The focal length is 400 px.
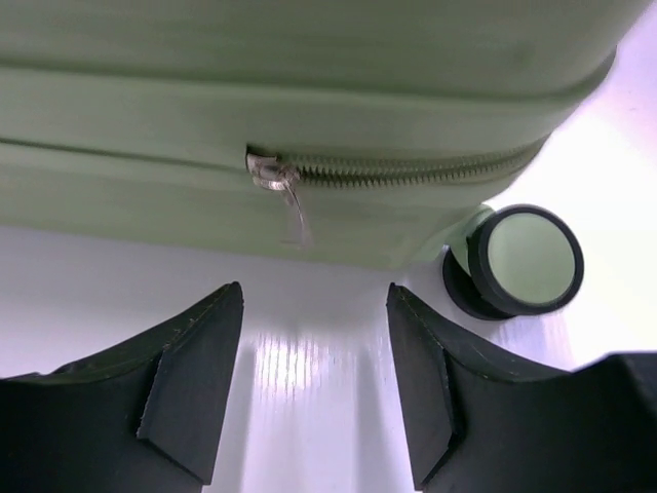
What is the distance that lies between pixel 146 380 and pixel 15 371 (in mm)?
173

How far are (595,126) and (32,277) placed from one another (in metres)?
0.378

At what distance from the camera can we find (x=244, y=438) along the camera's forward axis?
0.634 ft

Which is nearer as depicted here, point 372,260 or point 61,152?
point 61,152

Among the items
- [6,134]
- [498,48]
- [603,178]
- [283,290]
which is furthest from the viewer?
[603,178]

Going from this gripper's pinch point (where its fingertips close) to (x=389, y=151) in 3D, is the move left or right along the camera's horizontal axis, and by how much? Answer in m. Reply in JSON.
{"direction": "right", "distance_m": 0.022}

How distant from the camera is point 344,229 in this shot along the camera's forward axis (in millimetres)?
171

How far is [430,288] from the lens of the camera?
0.233 m

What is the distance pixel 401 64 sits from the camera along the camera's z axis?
0.273 ft

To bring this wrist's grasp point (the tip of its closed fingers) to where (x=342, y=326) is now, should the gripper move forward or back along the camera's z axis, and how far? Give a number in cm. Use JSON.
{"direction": "forward", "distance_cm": 7.0}

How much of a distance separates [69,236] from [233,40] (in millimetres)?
197

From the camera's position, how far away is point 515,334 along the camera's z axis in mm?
226

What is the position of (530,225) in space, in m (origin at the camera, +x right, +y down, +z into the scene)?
(0.101, -0.011, 0.205)

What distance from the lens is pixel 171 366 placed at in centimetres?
8.7

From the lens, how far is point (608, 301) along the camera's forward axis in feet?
0.784

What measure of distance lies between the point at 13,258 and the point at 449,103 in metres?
0.238

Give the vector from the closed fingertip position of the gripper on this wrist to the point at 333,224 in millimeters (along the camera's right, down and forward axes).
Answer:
(7, -28, 16)

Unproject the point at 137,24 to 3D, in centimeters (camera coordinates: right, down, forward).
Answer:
(-3.8, -4.3, 7.7)

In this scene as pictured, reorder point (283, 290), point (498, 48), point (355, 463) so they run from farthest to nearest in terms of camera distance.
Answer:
point (283, 290)
point (355, 463)
point (498, 48)

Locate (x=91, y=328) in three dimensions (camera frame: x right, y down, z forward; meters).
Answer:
(-0.124, 0.042, 0.206)

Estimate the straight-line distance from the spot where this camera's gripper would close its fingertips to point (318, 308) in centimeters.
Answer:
7.4

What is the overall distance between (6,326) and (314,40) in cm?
21.9

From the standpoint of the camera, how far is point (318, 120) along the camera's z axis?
95 mm

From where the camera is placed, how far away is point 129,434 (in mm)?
69

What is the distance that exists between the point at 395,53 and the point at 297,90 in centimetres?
2.2

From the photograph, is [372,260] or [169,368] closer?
[169,368]

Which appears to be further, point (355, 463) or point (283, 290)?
point (283, 290)
